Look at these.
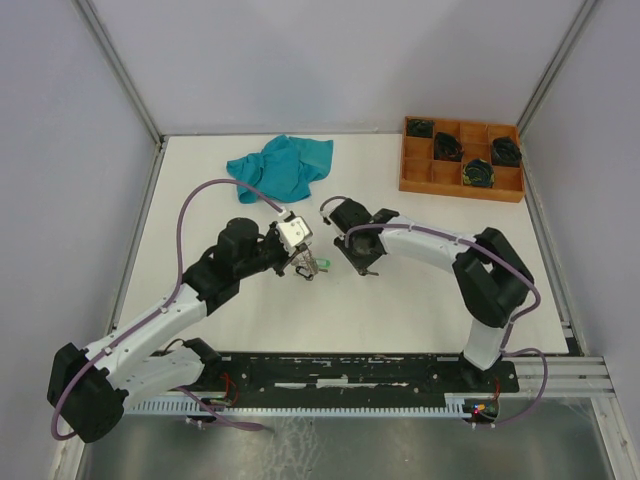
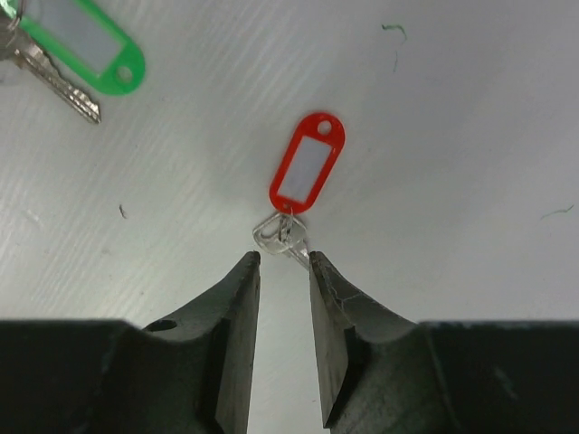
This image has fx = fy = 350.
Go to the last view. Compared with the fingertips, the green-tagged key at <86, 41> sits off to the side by 6.8 cm to the left.
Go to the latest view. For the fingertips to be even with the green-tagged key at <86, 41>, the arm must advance 4.3 cm.
